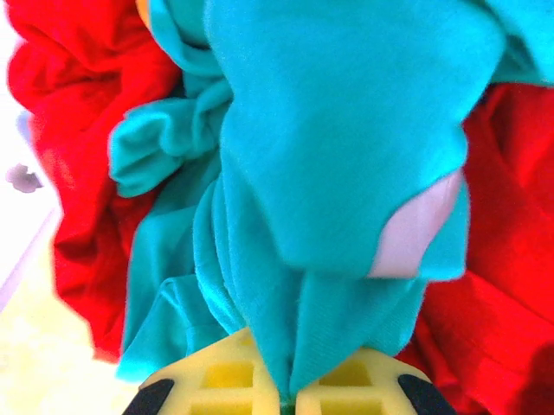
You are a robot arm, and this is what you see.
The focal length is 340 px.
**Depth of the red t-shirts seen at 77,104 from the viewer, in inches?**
Close to 7.5 in.

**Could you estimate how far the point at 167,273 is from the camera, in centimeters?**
Its depth is about 14.5 cm.

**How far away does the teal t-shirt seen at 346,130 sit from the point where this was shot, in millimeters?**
Roughly 65 mm from the viewpoint.

